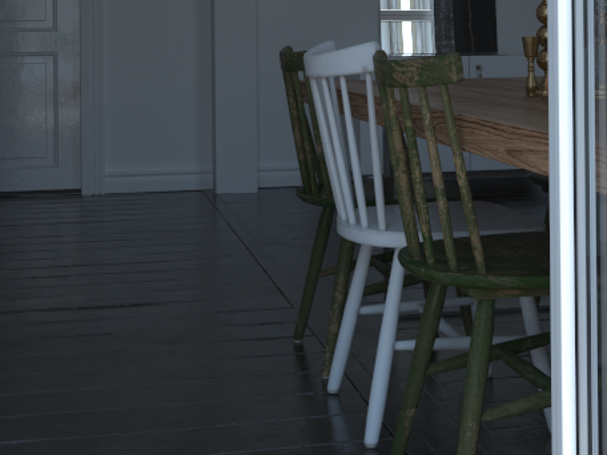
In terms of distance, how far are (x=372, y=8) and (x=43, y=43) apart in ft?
6.02

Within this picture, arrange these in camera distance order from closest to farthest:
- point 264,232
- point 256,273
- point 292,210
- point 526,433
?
1. point 526,433
2. point 256,273
3. point 264,232
4. point 292,210

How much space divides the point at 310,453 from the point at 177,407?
0.44 m

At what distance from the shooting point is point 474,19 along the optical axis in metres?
6.66

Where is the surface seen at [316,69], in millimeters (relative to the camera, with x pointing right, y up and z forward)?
(27, 339, 2520)

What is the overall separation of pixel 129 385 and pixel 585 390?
417 cm

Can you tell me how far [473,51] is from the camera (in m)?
6.67

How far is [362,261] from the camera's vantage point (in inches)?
111

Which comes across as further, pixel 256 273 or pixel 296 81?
pixel 256 273

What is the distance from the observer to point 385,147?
11.7ft

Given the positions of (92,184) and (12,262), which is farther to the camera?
(92,184)

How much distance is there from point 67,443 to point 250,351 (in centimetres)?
77

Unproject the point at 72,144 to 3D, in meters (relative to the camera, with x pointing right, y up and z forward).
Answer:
(-1.26, 0.46, 6.45)

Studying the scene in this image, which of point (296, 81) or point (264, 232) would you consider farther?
point (264, 232)

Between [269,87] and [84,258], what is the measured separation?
7.26 feet

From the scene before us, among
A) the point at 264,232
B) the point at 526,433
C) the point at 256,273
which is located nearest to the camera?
the point at 526,433

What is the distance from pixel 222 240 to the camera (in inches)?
197

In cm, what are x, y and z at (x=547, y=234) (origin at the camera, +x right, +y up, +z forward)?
(50, -1, 242)

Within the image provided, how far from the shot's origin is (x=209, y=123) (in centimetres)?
651

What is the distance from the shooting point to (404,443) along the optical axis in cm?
241

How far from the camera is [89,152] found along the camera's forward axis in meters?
6.39

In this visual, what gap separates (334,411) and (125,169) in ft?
12.8

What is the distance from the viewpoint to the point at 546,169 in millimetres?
1651
